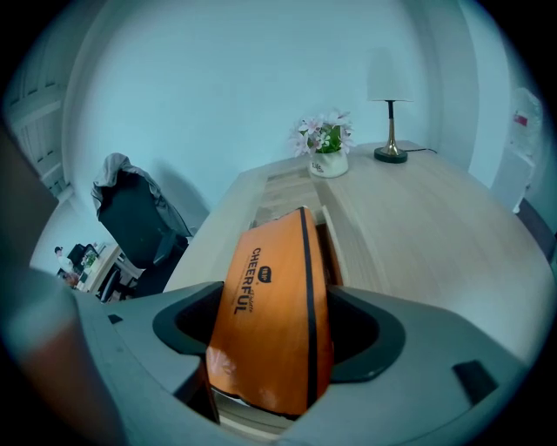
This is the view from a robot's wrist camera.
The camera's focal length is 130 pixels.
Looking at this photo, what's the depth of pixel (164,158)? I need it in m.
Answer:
0.707 m
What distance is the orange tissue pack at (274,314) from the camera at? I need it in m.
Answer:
0.074 m
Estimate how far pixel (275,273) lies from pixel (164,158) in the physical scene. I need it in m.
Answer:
1.116 m
